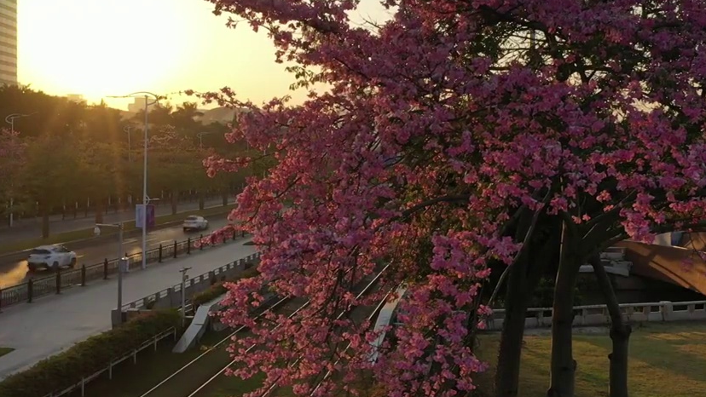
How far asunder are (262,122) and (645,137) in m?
4.51

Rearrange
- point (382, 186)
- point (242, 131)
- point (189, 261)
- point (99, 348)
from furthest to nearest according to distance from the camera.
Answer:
point (189, 261)
point (99, 348)
point (242, 131)
point (382, 186)

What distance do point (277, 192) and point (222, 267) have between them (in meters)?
30.3

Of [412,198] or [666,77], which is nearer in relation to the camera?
[666,77]

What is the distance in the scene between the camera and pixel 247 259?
41561mm

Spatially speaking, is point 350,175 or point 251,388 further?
point 251,388

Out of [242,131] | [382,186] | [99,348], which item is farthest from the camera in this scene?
[99,348]

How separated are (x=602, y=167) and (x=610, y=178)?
91 centimetres

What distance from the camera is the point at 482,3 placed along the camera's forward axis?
9.09 m

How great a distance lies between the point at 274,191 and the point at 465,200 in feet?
9.97

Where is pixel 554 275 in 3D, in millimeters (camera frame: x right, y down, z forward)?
(10584, 4044, 37515)

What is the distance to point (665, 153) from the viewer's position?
25.6 feet

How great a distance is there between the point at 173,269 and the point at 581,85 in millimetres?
35423

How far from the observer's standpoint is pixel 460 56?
30.7 feet

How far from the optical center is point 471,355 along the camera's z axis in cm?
803

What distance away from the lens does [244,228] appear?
371 inches

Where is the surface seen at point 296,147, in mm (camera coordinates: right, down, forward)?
(-703, -635, 9030)

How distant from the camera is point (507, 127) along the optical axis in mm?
8013

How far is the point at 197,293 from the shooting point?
3258cm

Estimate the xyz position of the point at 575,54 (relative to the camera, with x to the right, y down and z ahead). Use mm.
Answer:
(2889, -1861, 9168)

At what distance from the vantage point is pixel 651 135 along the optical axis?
739 cm

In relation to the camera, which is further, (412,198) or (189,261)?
(189,261)

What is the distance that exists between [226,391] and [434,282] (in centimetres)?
1527
